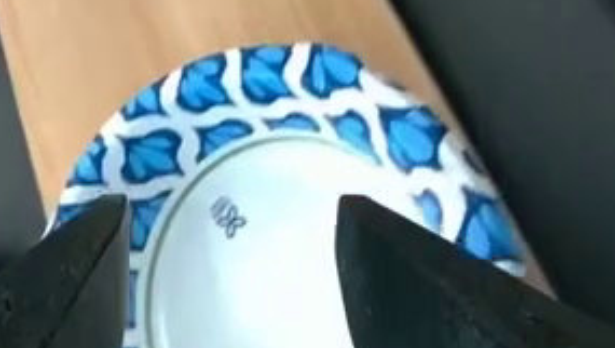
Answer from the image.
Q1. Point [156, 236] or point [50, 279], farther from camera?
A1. point [156, 236]

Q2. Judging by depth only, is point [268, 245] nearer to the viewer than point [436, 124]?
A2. no

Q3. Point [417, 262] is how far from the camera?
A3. 8.5 centimeters

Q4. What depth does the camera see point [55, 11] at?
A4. 35.5 centimeters

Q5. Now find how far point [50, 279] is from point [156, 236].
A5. 20.4 centimeters

